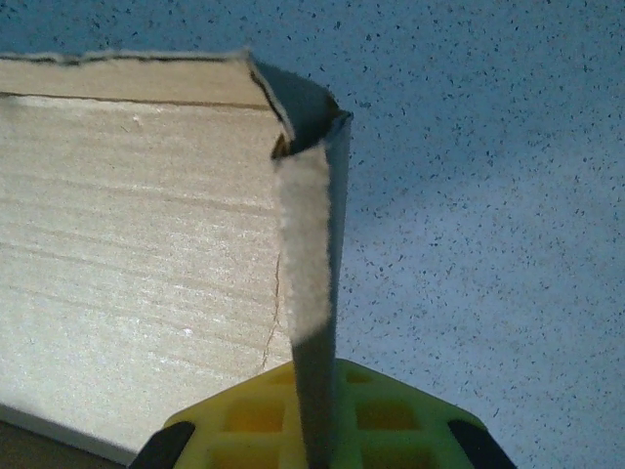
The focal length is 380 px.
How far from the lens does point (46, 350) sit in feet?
0.600

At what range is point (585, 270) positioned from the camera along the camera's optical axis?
309mm

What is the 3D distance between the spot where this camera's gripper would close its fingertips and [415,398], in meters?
0.029

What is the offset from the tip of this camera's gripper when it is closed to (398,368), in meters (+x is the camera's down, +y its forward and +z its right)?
(0.056, 0.171, 0.058)

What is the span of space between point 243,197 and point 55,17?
12.4cm

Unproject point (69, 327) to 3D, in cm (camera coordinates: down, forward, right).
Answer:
(4.3, 18.1, -11.7)

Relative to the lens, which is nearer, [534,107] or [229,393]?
[229,393]

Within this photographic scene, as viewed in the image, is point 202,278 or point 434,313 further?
point 434,313

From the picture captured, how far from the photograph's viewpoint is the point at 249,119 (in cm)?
15.9

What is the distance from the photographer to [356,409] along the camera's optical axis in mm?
70

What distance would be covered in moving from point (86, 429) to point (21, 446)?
3.1cm

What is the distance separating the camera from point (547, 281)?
0.974 ft

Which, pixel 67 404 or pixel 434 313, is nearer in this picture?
pixel 67 404

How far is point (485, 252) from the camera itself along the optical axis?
27.4 centimetres

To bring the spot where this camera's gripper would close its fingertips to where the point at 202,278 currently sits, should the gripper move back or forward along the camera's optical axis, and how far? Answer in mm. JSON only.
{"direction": "forward", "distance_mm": 85}

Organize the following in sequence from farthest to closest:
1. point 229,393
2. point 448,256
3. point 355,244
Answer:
point 448,256 > point 355,244 > point 229,393

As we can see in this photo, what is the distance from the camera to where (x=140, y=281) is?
17.7 cm

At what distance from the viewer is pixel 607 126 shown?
0.294m

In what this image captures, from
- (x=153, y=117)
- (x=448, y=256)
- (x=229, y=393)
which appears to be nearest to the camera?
(x=229, y=393)

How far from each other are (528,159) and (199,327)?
25.0 cm

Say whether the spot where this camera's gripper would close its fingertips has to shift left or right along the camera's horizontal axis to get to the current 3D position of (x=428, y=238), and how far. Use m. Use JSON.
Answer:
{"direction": "right", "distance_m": 0.075}

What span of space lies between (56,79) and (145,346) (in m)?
0.123

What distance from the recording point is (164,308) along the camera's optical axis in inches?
7.10

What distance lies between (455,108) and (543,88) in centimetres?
7.7

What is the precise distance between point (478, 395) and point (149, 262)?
0.257 m

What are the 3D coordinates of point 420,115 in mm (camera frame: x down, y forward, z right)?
(-78, 242, 68)

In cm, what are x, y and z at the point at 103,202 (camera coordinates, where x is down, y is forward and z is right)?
(-1.6, 16.9, -9.4)
